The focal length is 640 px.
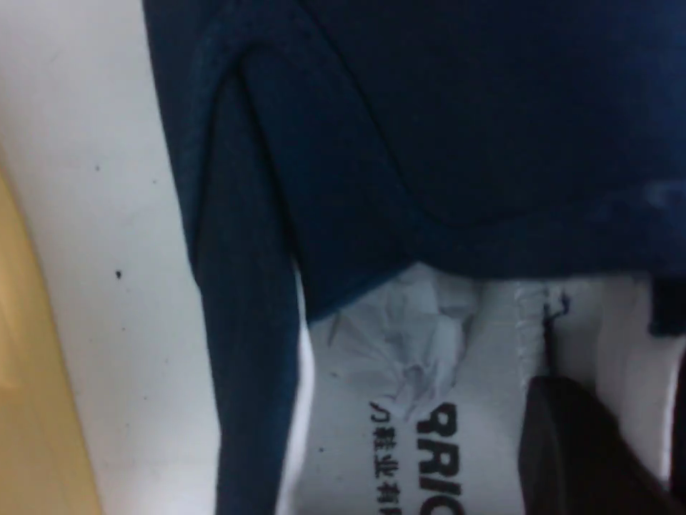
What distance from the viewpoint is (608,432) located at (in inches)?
3.89

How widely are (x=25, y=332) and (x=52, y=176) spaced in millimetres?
37

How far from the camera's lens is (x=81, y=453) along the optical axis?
0.521 feet

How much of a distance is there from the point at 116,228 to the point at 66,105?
0.029 meters

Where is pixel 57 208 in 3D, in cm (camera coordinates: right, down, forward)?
(-6.6, -1.1, 15.0)

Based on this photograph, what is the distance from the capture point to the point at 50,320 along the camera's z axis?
153mm

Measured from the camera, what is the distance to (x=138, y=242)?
5.95 inches

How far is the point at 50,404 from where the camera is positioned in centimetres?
15.5

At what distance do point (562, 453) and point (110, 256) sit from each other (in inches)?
4.28

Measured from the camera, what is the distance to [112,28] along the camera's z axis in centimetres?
14.2

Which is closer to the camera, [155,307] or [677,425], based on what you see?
[677,425]

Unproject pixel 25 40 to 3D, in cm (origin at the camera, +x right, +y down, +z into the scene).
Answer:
(-7.0, -4.8, 14.3)

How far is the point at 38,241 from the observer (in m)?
0.152

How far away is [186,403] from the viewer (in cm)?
15.8

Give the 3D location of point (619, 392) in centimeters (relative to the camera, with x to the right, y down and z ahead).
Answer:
(4.0, 2.0, 9.4)

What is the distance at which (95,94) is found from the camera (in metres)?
0.145

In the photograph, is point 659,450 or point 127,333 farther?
point 127,333

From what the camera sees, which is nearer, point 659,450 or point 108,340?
point 659,450

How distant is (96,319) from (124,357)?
0.011 metres

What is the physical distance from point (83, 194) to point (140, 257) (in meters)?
0.019

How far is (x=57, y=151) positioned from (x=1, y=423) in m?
0.066
